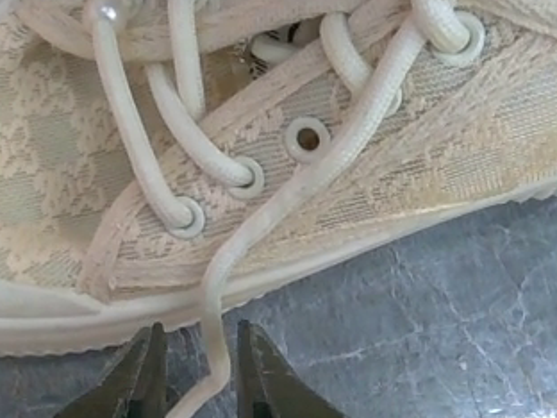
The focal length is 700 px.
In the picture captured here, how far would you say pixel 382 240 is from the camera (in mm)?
146

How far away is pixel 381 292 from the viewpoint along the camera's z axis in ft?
0.639

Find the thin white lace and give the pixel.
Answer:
(211, 292)

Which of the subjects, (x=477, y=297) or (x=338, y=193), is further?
(x=477, y=297)

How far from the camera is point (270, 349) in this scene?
13.1cm

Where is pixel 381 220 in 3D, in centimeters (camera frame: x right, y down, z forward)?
(2.0, 0.2, 13.9)

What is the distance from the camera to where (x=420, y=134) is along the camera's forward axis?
0.126 metres

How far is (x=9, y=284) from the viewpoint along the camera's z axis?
151mm

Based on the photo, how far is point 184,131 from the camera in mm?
137

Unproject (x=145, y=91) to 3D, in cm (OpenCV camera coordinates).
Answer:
(-2.8, -2.5, 14.7)

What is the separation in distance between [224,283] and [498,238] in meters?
0.087

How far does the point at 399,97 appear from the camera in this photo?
0.124 m

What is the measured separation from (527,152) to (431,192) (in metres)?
0.017

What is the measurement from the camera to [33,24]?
154 mm

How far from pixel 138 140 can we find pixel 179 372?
0.275ft

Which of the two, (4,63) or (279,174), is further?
(4,63)

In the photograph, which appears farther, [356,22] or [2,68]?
[2,68]
